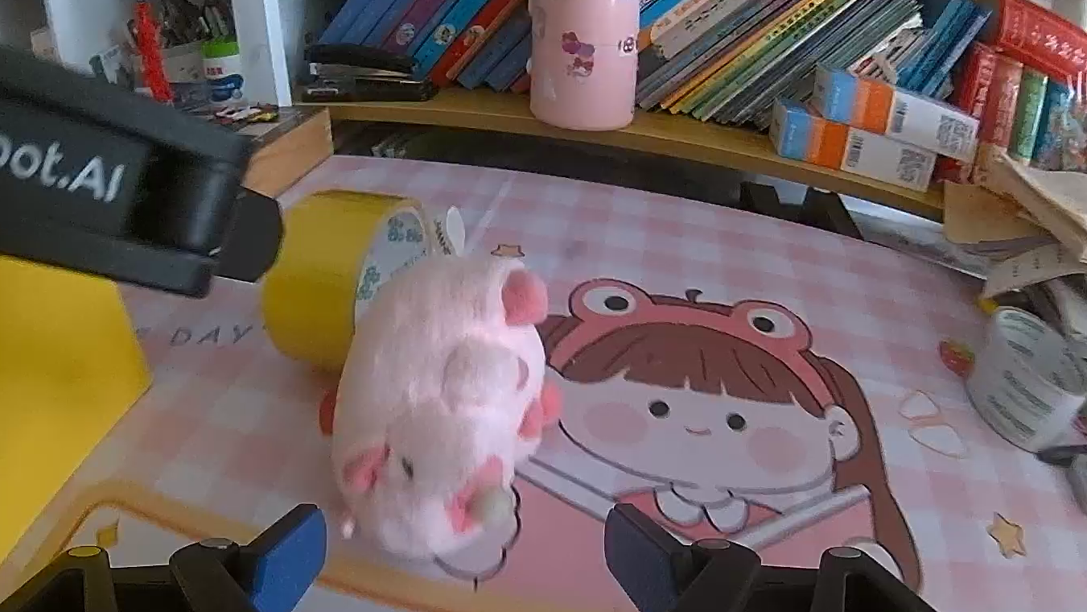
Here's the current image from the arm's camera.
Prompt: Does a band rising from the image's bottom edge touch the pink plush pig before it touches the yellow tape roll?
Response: yes

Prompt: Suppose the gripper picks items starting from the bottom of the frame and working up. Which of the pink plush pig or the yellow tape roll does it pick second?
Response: the yellow tape roll

